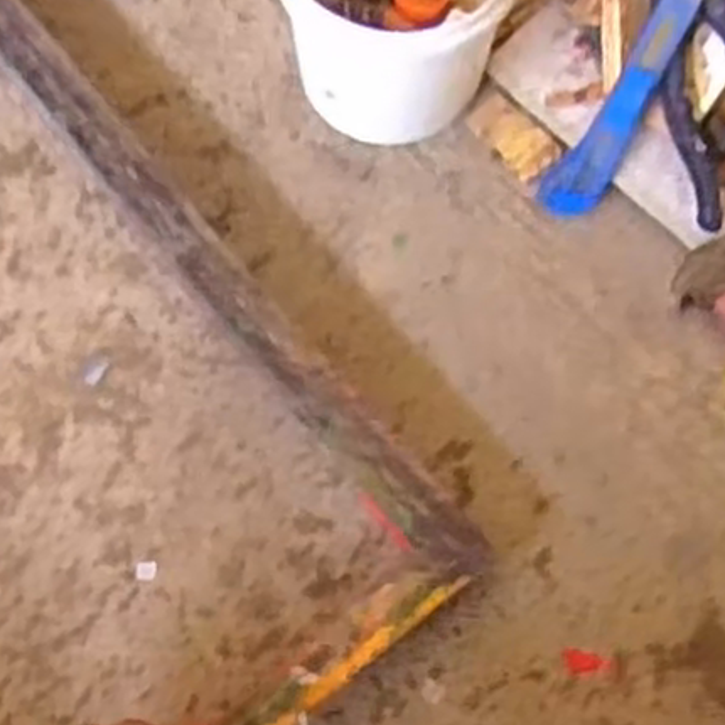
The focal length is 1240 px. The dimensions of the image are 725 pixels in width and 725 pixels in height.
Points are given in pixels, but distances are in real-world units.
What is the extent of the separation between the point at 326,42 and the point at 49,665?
1.147ft

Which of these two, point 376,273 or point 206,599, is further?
point 376,273

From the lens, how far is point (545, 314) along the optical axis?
0.700m

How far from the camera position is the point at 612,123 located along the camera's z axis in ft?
2.300

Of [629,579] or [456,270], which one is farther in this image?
[456,270]

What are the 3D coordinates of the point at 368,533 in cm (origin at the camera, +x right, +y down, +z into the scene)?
(0.3, 9.1, 65.0)

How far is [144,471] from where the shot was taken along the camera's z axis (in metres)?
0.659

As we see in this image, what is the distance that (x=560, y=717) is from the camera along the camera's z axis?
2.032 ft

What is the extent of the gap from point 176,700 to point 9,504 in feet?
0.450

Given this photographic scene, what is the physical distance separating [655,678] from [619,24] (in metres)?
0.354

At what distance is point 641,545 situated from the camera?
0.649 m

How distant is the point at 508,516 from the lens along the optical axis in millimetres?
656

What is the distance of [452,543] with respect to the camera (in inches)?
24.23

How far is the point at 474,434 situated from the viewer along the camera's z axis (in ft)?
2.206

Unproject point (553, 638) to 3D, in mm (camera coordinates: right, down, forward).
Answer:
(99, 143, 633)

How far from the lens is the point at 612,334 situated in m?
0.695

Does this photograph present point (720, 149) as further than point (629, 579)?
Yes

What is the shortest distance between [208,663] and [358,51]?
326 mm

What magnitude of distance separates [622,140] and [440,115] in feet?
0.332

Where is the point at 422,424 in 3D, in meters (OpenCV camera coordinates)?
(0.033, 0.034, 0.675)

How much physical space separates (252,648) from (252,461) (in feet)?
0.328
